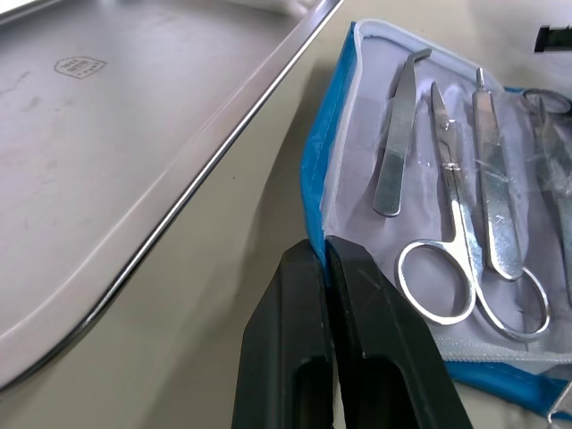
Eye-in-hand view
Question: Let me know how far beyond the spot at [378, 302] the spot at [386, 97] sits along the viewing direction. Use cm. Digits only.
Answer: 8.5

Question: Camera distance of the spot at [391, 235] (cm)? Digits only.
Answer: 10.7

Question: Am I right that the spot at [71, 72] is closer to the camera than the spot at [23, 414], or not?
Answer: No

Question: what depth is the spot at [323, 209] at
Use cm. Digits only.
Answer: 10.6

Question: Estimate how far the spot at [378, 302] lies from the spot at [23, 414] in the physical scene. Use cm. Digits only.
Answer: 9.1

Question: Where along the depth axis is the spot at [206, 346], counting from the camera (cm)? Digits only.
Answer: 10.0

